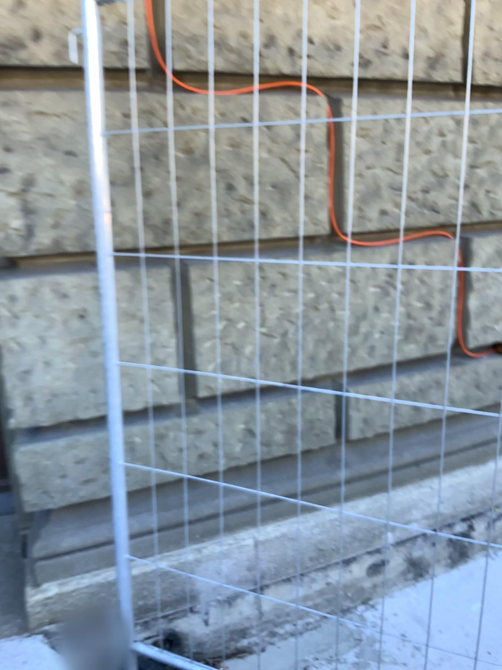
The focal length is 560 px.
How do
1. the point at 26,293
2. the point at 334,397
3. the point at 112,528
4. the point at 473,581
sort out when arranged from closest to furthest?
1. the point at 26,293
2. the point at 112,528
3. the point at 334,397
4. the point at 473,581

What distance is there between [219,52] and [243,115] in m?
0.20

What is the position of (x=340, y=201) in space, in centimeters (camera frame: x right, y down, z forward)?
(31, -46, 198)

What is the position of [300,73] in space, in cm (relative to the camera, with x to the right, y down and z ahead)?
(15, -82, 179)

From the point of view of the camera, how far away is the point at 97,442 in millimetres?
1795

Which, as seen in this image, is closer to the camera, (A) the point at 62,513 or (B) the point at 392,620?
(A) the point at 62,513

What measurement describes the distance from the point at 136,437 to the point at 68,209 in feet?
2.45

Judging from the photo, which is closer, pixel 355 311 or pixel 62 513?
pixel 62 513

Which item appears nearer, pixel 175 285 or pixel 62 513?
pixel 175 285

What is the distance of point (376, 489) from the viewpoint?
7.45 feet

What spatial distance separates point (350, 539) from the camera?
84.3 inches

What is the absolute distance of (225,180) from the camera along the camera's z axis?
70.1 inches

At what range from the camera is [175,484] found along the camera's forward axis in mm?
1978

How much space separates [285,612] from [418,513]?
68 cm

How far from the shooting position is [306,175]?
73.9 inches

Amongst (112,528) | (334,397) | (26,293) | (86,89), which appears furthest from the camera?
(334,397)

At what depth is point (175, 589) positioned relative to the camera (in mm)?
1951

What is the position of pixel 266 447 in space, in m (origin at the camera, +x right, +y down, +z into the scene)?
(0.05, 0.41, 2.03)

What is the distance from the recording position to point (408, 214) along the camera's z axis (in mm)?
2137

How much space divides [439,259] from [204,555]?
1398 millimetres

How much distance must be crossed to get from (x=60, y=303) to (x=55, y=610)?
3.23 feet

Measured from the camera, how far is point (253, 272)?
1.85 meters

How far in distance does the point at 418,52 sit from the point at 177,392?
4.80ft
